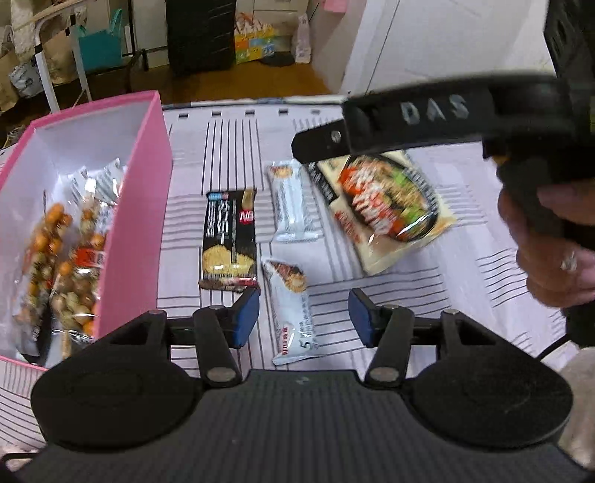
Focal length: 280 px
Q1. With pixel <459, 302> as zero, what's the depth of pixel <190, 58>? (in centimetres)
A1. ~89.7 cm

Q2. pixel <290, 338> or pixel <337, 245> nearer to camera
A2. Pixel <290, 338>

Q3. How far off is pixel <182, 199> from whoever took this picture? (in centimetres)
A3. ~30.0 cm

